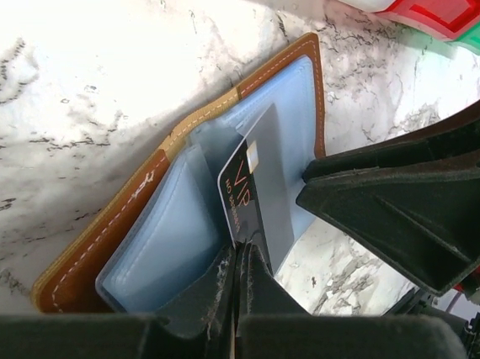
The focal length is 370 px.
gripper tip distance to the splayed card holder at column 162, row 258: 0.04 metres
